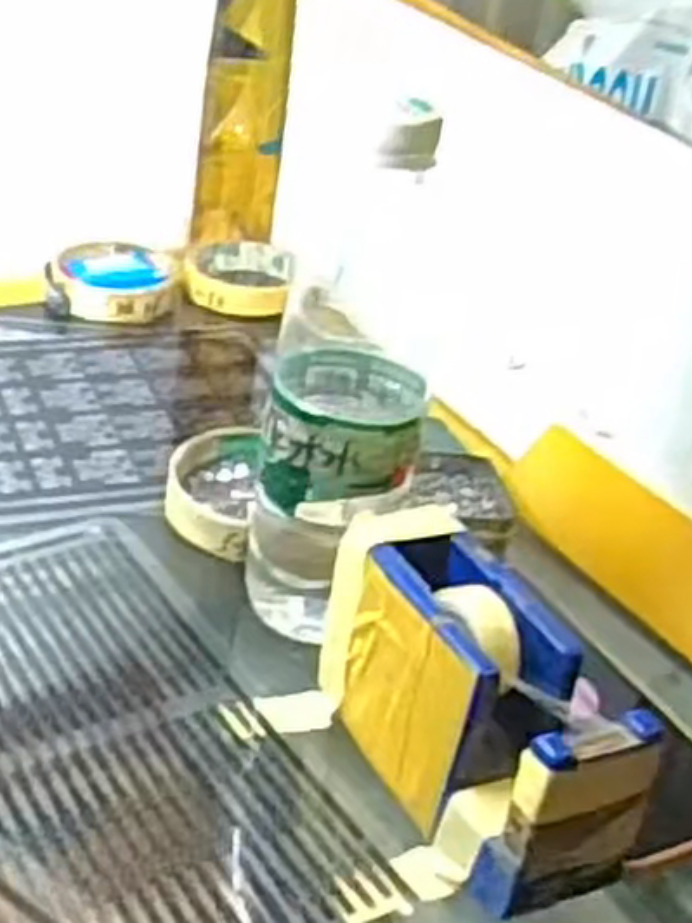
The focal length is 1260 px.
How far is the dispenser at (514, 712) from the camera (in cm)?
45.1
